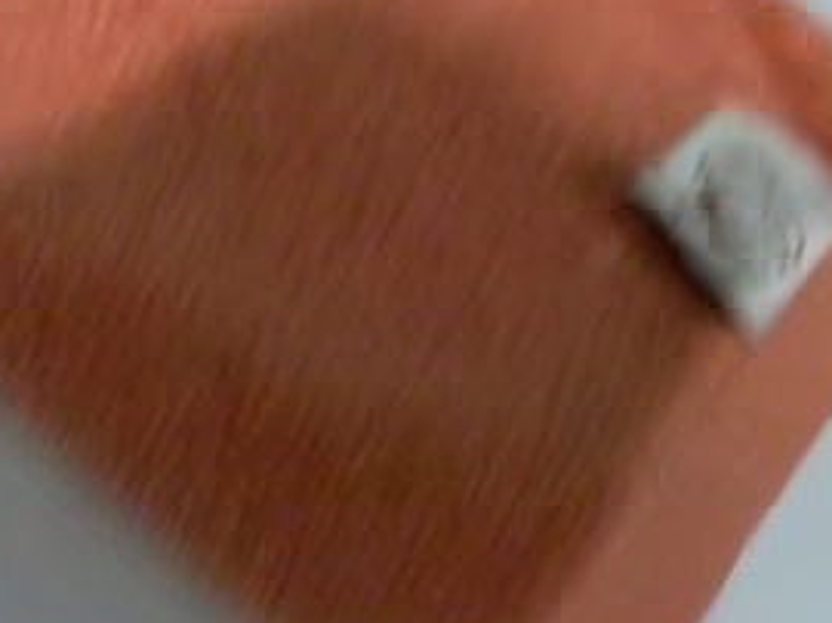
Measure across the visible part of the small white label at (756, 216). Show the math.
Physical span: about 3.8 cm
Edges: (688, 133), (805, 276)
Span in the image = sqrt((805 - 688)^2 + (276 - 133)^2) = 185 px
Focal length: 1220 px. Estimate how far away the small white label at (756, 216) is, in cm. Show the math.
Distance from the camera = focal length * physical span / span in the image = 1220 * 3.8 / 185 = 25.1 cm
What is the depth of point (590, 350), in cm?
20.4
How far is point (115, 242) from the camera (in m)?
0.176
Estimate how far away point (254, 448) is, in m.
0.165
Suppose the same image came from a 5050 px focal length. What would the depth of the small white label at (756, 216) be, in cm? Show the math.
Distance from the camera = focal length * physical span / span in the image = 5050 * 3.8 / 185 = 103.7 cm
